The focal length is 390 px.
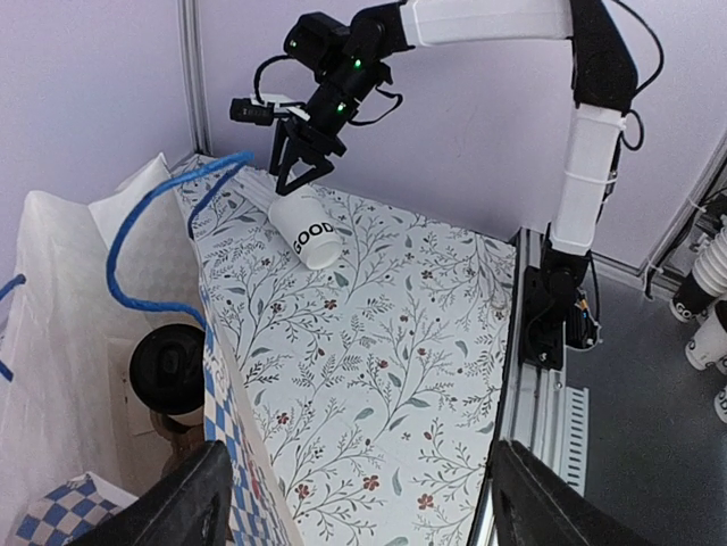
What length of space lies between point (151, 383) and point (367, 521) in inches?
9.93

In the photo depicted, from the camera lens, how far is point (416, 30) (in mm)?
358

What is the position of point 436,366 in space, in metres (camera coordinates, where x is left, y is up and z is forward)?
(-0.099, -0.128, 0.484)

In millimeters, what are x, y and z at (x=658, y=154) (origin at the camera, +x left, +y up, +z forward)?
(-517, 197, 514)

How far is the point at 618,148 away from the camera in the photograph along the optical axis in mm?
342

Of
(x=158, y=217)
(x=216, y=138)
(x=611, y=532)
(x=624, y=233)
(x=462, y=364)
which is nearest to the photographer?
(x=611, y=532)

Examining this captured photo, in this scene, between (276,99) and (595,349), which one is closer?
(276,99)

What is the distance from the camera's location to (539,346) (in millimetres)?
504

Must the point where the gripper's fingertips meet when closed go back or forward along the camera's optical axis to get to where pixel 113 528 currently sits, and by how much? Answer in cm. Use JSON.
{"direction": "back", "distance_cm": 4.4}

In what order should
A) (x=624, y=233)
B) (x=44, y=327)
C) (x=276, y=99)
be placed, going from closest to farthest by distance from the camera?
1. (x=44, y=327)
2. (x=276, y=99)
3. (x=624, y=233)

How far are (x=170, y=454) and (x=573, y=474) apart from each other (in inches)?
18.67

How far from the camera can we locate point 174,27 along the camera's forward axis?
2.003 ft

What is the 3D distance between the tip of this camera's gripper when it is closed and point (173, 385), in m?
0.261

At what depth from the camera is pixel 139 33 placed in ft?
1.761

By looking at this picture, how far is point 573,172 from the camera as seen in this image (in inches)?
14.99

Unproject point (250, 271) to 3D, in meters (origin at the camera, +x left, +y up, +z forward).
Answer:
(0.165, -0.005, 0.566)

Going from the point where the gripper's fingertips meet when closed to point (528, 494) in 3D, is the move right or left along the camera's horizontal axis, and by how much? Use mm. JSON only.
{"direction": "right", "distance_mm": 37}

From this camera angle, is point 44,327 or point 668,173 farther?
point 668,173

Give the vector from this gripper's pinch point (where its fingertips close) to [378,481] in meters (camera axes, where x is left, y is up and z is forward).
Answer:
(-0.020, -0.178, 0.280)

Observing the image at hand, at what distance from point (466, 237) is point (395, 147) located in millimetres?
212

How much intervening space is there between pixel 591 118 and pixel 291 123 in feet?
1.128

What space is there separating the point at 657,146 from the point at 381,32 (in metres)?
0.509

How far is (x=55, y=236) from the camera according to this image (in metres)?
0.236

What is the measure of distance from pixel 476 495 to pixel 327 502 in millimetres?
164

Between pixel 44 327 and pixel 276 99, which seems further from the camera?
pixel 276 99

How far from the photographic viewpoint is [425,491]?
368 millimetres

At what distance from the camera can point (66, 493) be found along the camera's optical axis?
4.20 inches
